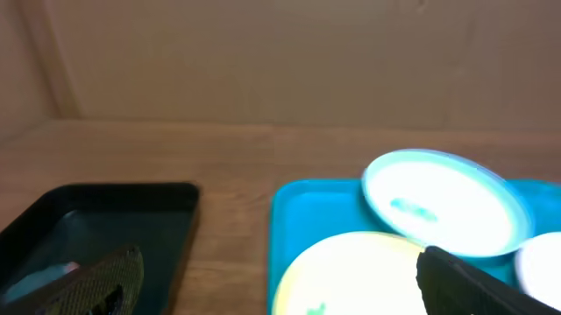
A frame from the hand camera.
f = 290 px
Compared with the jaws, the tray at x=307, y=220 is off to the right.
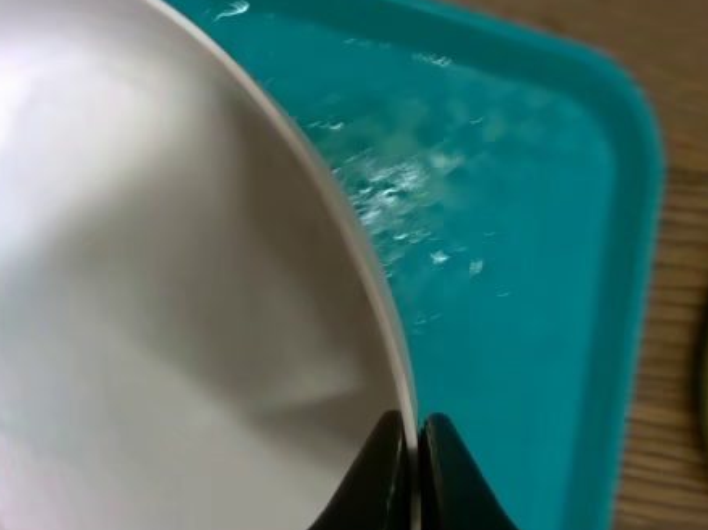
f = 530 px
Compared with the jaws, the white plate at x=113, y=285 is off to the left.
